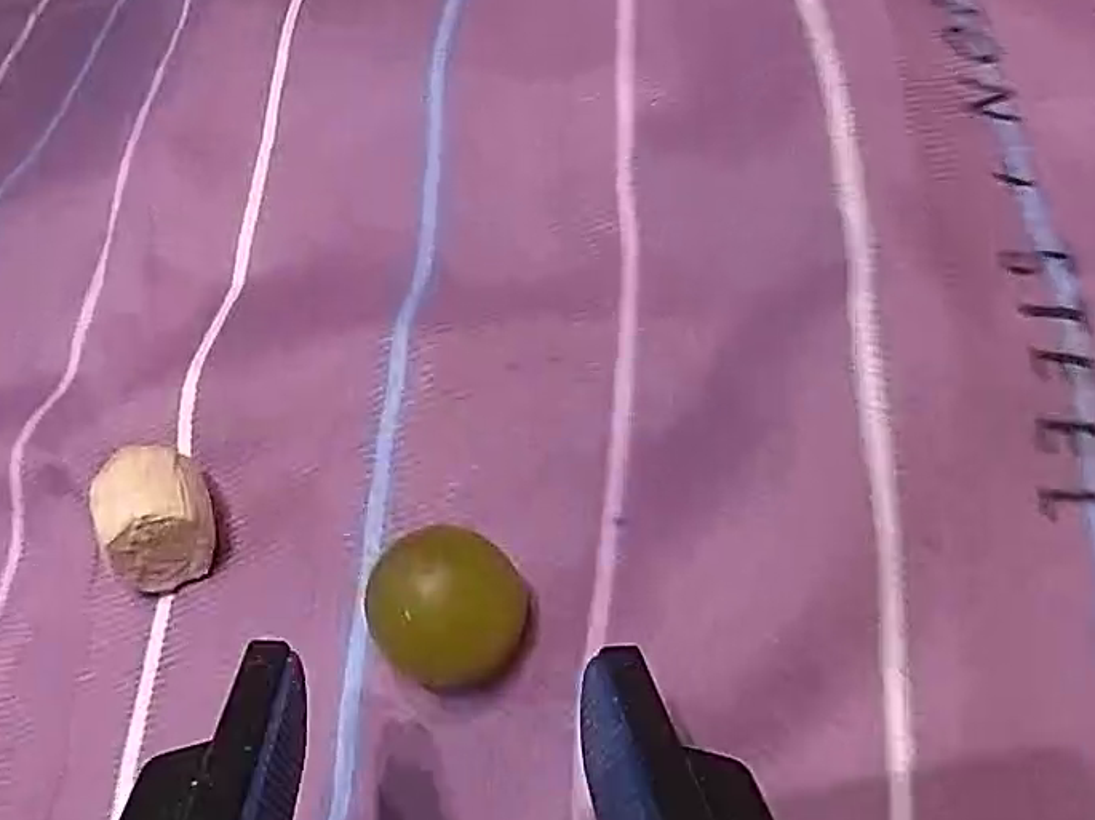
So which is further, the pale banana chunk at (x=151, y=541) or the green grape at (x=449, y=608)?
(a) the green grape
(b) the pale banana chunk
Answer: b
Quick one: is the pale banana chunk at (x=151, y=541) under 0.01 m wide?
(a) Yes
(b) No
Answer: b
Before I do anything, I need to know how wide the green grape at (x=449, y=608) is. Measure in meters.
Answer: 0.028 m
